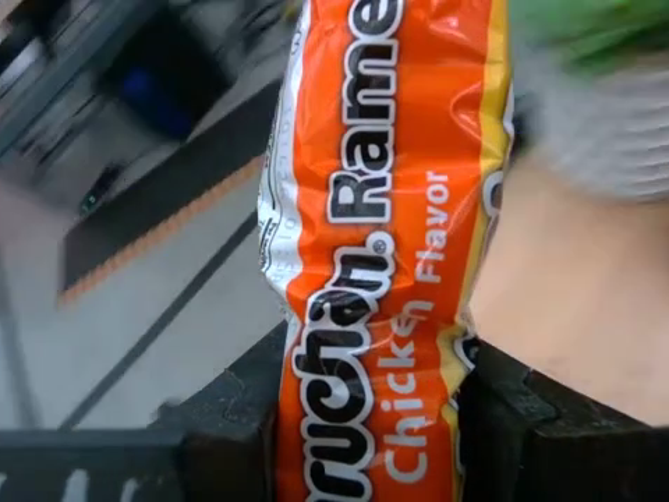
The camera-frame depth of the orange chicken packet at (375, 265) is 6.7 centimetres.
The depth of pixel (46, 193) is 260.3 centimetres.
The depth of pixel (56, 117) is 249.0 centimetres.
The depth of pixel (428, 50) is 7.0 centimetres.
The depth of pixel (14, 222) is 274.8 centimetres.
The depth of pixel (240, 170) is 198.7 centimetres.
